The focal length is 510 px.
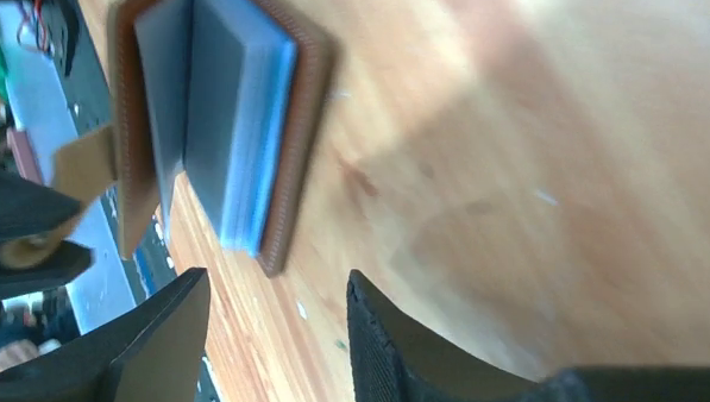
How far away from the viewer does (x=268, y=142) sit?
178 mm

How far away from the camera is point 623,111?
0.100 m

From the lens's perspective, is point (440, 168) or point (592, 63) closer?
point (592, 63)

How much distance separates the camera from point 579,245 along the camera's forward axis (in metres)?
0.112

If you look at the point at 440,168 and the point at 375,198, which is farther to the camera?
the point at 375,198

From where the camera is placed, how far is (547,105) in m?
0.111

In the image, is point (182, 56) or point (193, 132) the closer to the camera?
point (182, 56)

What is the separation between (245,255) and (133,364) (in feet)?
0.522

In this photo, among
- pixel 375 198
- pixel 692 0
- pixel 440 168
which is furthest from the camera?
pixel 375 198

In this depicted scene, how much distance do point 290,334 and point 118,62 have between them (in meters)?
0.130

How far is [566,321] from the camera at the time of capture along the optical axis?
118 mm

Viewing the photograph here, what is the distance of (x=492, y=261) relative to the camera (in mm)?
130

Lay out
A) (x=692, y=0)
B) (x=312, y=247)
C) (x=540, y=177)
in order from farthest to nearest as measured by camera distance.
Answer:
(x=312, y=247) → (x=540, y=177) → (x=692, y=0)

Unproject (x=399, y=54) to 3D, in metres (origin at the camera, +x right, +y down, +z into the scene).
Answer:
(0.011, -0.039, 0.138)

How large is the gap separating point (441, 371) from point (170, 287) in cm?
7.3

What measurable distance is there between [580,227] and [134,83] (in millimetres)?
134

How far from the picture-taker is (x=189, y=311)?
11.9 cm

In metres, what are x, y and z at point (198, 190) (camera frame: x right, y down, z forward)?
(-0.067, -0.004, 0.212)

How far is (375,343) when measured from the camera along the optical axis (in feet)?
0.311

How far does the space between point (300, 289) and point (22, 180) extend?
11.0 cm

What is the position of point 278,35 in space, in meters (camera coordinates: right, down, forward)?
(-0.024, -0.052, 0.160)

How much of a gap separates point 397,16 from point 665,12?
6.2cm

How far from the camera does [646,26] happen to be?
0.095 meters
